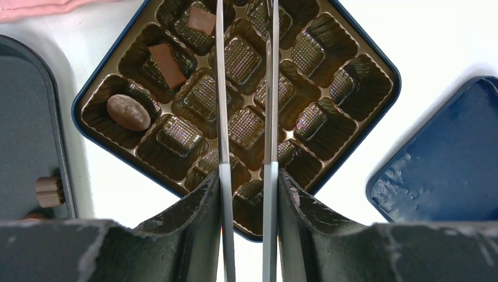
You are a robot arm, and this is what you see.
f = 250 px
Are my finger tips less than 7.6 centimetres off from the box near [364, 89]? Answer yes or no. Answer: No
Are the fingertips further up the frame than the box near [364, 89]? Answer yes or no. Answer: No
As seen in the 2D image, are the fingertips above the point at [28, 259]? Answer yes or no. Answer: Yes
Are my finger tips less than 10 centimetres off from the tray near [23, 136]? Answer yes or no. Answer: No
